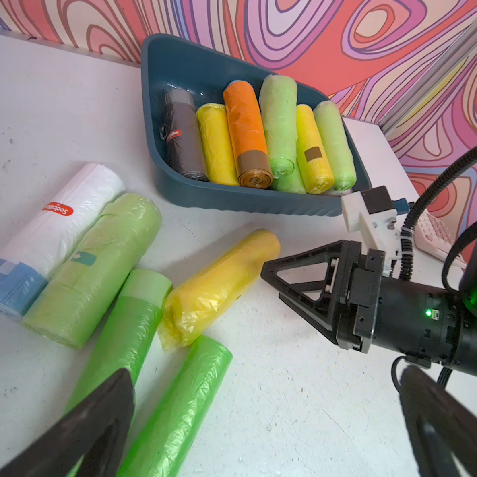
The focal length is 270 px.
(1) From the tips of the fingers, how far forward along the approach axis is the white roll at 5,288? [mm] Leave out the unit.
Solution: 98
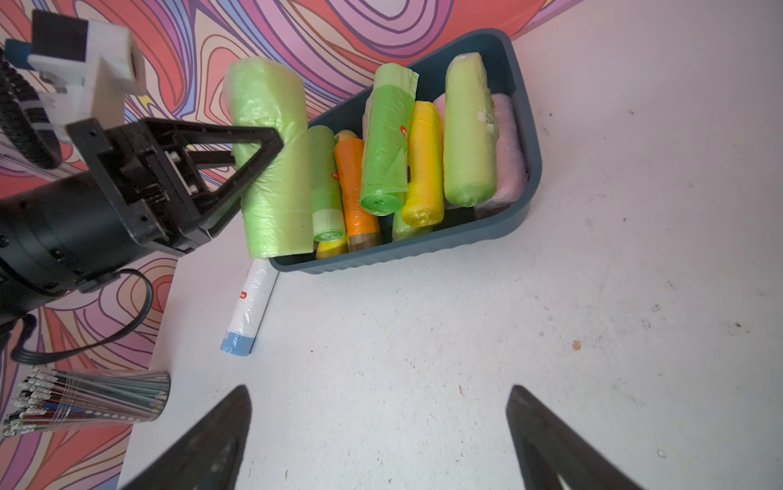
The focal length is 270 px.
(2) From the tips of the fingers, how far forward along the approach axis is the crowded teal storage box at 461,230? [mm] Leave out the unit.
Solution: 173
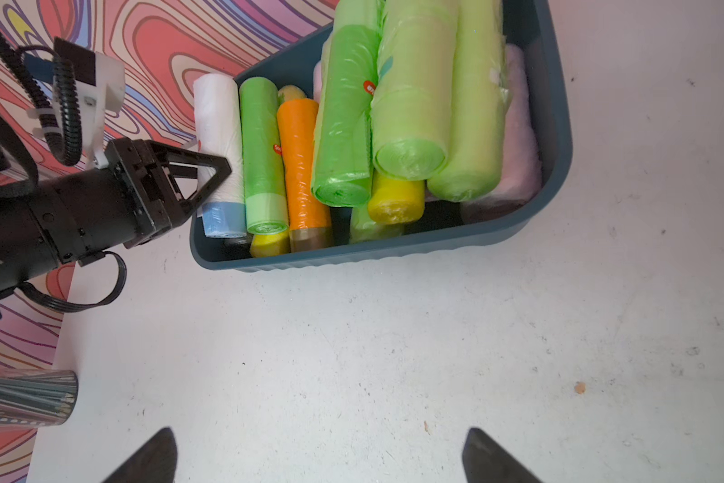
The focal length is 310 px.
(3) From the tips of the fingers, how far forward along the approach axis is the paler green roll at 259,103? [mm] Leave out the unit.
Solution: 296
